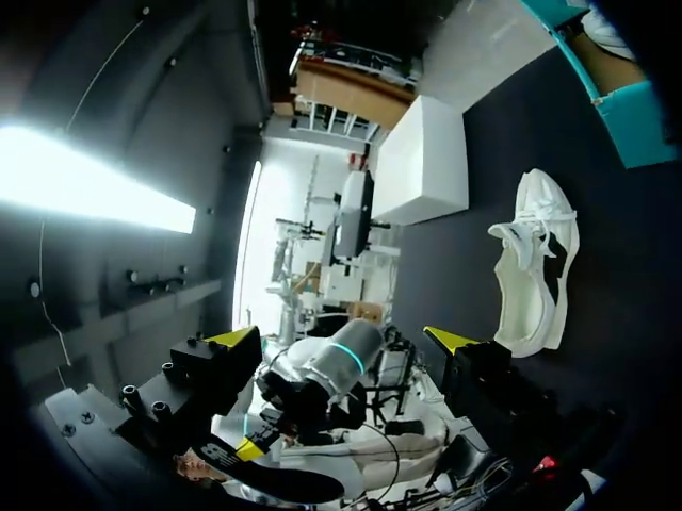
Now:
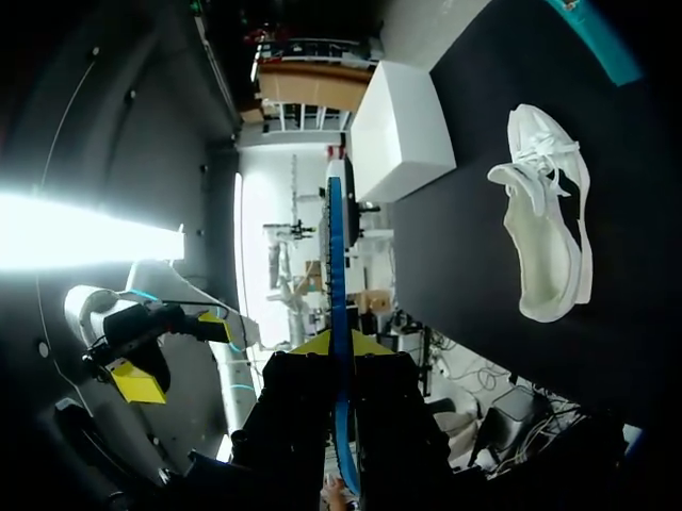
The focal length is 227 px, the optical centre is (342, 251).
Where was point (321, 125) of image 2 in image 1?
[348, 131]
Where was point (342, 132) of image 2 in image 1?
[367, 143]
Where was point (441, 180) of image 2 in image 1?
[453, 217]
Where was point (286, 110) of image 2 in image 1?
[317, 110]
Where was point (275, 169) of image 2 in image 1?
[296, 166]
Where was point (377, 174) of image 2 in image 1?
[396, 199]
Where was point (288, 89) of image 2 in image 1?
[323, 91]
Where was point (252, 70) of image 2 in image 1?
[291, 64]
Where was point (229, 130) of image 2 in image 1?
[258, 117]
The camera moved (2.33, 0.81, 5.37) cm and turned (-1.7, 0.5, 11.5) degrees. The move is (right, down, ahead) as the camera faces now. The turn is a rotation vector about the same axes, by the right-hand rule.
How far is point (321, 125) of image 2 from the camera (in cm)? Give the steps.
In image 1: (348, 131)
Lens distortion: too large to triangulate
Depth by eye ≈ 425.4 cm
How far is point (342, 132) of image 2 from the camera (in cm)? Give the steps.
In image 1: (367, 143)
Lens distortion: too large to triangulate
Depth by eye ≈ 452.5 cm
